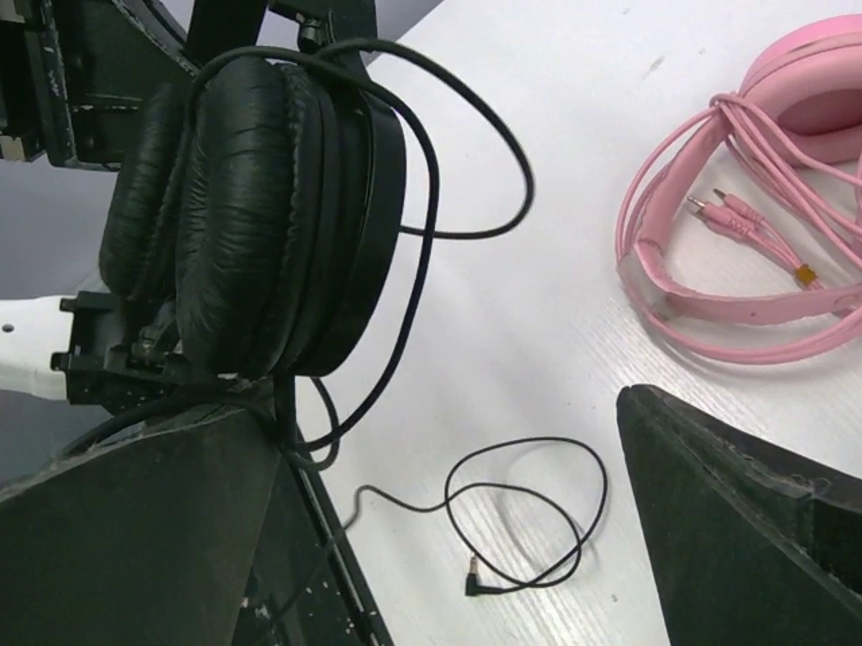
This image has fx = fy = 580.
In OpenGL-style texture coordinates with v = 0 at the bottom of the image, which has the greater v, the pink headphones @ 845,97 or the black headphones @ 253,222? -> The pink headphones.
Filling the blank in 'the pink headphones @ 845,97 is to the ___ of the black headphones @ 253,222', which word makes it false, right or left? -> Left.
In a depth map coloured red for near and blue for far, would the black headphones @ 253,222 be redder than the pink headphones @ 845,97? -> Yes.
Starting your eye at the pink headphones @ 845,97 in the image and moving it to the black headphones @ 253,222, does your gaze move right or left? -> Left.
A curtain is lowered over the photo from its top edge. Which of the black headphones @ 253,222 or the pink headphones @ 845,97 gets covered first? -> The pink headphones.
